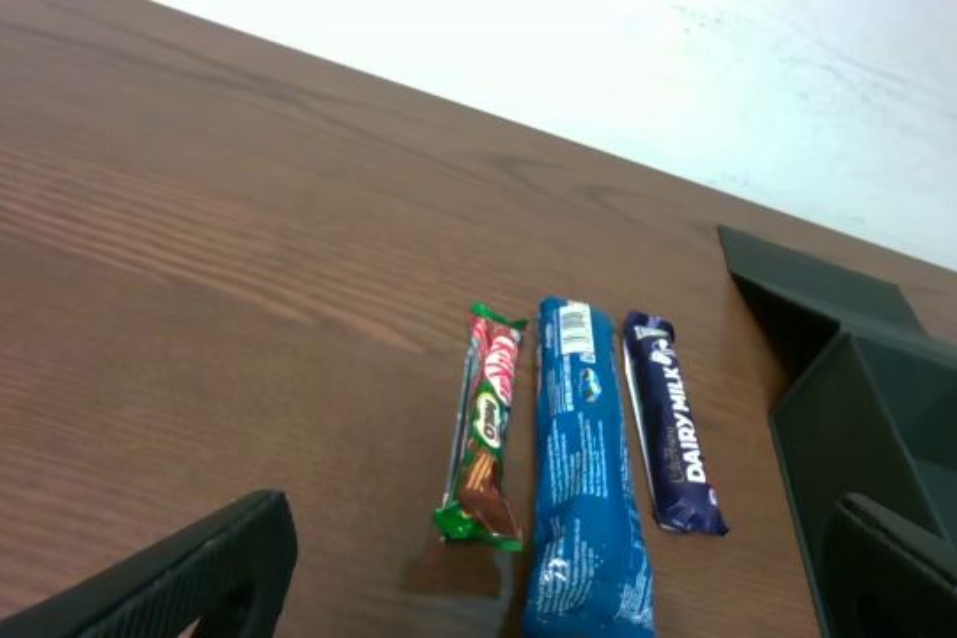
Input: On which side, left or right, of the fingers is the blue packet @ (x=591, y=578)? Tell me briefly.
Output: Should be right.
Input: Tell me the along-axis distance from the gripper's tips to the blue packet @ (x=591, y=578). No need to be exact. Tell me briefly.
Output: Estimated 3 in.
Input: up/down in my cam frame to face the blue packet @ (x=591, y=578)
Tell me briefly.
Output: Nudge it down.
